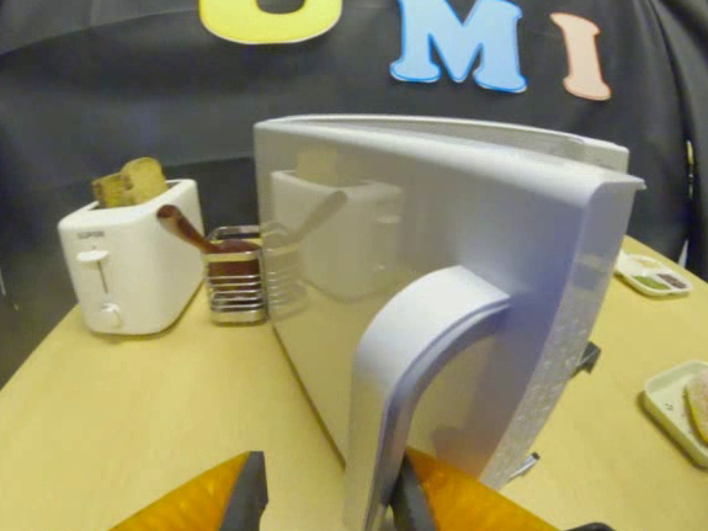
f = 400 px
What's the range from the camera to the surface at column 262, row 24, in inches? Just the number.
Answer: 26.1
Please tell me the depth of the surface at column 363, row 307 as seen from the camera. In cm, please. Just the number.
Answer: 19.4
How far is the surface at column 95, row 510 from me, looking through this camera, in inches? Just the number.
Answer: 7.8
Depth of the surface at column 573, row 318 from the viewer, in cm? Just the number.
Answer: 9.9
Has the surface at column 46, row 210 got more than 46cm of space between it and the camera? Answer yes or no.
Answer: yes
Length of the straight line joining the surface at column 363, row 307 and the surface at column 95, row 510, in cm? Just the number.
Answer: 28.2
